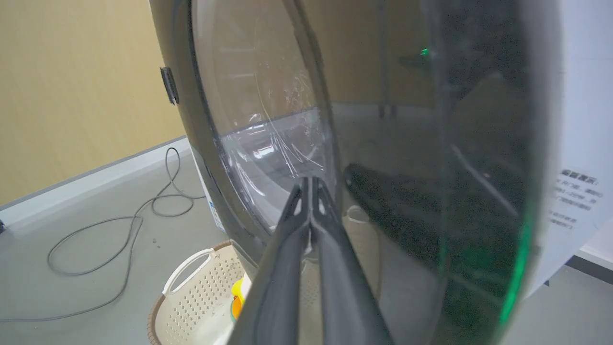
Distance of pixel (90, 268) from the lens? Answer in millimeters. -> 614
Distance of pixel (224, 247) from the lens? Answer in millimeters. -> 496
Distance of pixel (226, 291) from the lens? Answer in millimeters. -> 540
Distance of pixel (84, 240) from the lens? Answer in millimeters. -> 686
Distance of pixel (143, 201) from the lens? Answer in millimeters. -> 823
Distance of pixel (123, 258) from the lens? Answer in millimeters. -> 639
